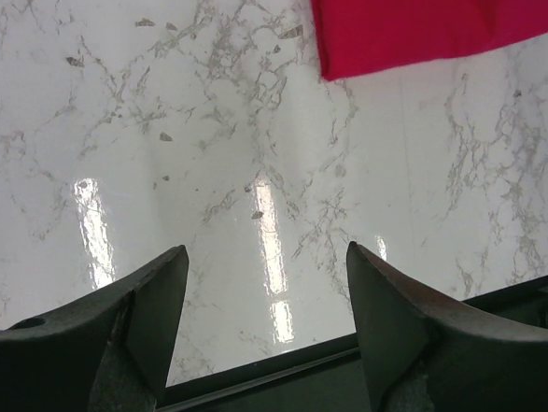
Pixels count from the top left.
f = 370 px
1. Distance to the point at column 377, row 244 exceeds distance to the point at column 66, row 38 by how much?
10 cm
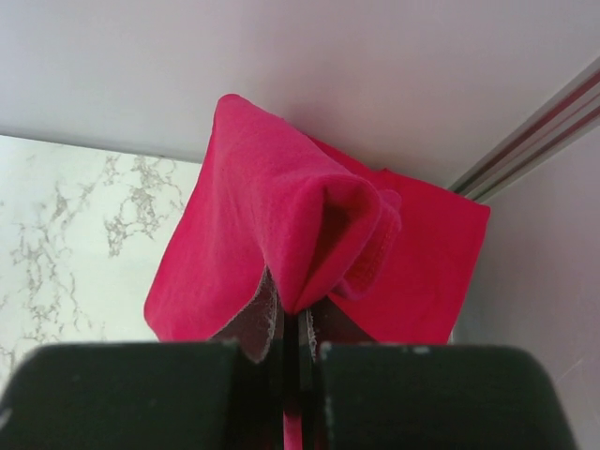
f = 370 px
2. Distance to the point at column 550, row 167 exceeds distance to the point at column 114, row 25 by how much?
5 cm
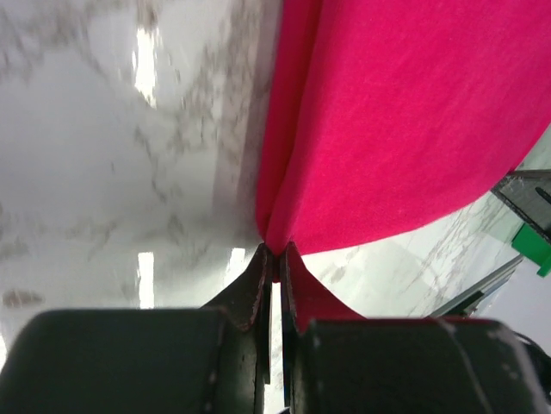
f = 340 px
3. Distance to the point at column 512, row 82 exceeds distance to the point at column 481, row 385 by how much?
17 cm
